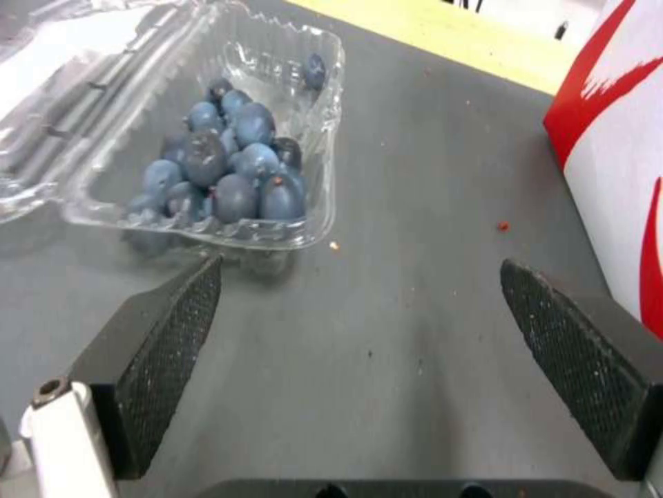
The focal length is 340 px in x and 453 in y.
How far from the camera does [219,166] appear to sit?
0.491 feet

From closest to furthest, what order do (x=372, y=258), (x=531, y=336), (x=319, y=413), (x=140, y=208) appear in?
(x=531, y=336), (x=319, y=413), (x=140, y=208), (x=372, y=258)

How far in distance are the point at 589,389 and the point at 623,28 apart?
22.2 cm

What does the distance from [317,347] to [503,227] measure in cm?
14.2

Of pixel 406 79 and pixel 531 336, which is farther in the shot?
pixel 406 79

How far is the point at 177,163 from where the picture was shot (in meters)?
0.160

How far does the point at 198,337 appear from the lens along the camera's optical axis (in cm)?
10.1

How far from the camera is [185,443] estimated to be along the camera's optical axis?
0.111 m

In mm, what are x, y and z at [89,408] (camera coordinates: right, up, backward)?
(-47, -23, -64)

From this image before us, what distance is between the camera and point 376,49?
1.183 feet

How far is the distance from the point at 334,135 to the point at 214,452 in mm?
170

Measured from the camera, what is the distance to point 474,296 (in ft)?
0.565

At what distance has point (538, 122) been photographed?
322mm

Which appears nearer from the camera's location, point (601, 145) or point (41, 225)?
point (41, 225)

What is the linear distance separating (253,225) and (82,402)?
78mm

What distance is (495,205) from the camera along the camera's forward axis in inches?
8.85

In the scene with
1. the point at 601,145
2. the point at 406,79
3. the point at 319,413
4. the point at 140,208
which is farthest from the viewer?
the point at 406,79

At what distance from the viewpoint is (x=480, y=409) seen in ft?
0.446

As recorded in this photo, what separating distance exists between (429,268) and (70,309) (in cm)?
16.2

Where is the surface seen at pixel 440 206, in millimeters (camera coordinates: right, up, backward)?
(69, 21, -214)

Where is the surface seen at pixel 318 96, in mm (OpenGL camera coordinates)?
(-11, 92, -265)

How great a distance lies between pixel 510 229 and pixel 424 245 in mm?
66
